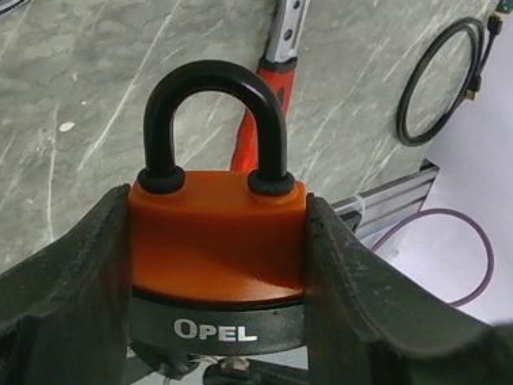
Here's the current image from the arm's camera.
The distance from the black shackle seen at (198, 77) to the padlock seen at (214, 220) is 1.3 inches.
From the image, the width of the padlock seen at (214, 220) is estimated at 1.6 inches.
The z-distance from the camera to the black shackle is 4.9 inches.
